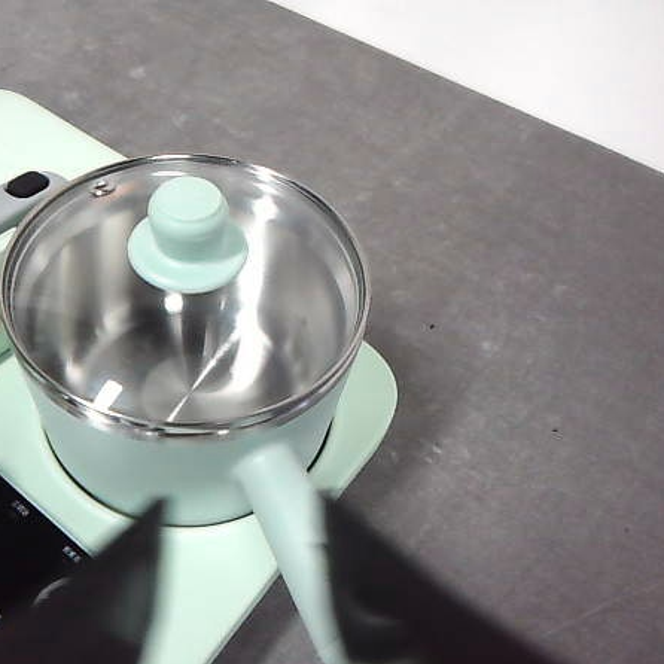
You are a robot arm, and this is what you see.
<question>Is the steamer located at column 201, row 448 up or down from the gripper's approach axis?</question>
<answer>down</answer>
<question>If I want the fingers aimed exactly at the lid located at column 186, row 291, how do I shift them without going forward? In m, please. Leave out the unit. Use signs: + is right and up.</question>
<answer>-0.022, +0.000</answer>
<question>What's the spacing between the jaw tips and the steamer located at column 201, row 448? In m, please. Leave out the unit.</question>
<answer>0.133</answer>
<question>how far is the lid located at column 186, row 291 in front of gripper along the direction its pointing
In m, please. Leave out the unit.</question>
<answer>0.151</answer>
